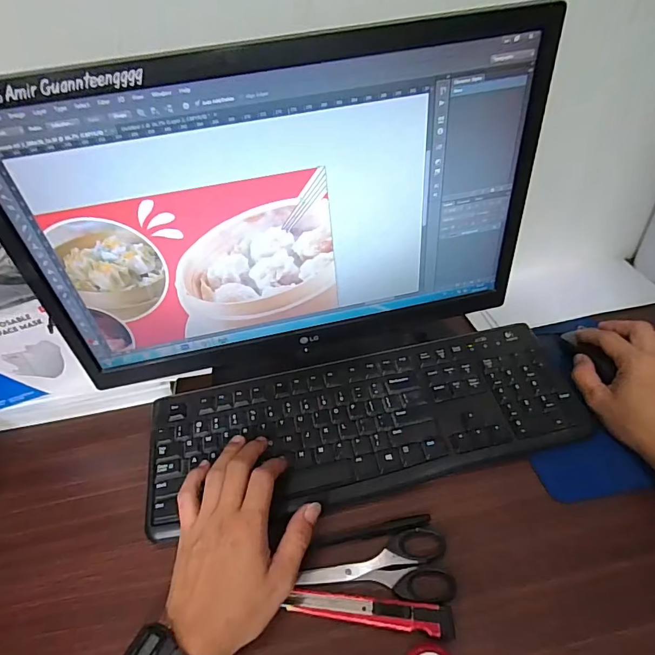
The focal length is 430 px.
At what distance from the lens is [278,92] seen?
0.30 m

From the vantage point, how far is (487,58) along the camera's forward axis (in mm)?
316

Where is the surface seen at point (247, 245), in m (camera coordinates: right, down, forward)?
(-0.070, -0.071, 0.371)

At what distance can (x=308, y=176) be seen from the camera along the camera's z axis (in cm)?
34.6

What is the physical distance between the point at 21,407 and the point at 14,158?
0.978 feet

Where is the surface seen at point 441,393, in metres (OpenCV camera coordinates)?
(0.122, 0.070, 0.458)

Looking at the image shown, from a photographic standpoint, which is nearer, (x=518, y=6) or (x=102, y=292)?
(x=518, y=6)

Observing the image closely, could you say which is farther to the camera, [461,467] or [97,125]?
[461,467]

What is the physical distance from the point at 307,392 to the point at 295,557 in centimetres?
16.8

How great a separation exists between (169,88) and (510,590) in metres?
0.46

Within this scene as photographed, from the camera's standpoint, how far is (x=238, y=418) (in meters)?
0.45

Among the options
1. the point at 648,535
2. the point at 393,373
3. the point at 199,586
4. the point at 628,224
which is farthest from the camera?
the point at 628,224

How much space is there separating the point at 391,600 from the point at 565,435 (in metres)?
0.23

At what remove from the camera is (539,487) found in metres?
0.40

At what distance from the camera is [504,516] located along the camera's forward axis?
385 mm

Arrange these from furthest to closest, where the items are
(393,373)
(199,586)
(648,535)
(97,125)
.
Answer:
1. (393,373)
2. (648,535)
3. (199,586)
4. (97,125)

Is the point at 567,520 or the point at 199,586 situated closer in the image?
the point at 199,586

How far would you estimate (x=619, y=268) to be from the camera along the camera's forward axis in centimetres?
61.5

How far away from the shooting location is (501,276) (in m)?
0.45

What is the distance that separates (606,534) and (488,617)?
0.13m

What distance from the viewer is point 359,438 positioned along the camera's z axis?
429mm

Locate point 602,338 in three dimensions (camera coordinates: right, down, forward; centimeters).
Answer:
(29.0, 1.2, 45.1)

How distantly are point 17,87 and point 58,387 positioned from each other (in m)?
0.31
